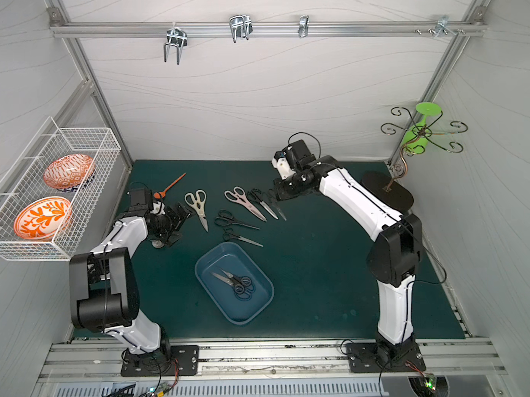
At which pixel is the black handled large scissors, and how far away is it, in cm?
(238, 283), 87.3 cm
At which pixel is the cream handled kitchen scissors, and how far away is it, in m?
(197, 200), 1.095 m
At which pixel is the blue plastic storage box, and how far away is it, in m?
(229, 257), 0.942 m
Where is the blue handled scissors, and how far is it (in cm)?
(248, 292), 86.1 cm
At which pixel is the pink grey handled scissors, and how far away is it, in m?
(237, 194), 1.117 m
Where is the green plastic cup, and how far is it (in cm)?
(416, 139), 89.8 cm
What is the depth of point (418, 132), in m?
0.88
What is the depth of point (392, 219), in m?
0.53
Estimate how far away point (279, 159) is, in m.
0.83
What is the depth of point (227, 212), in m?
1.06
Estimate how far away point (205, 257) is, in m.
0.89
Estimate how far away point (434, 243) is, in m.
1.03
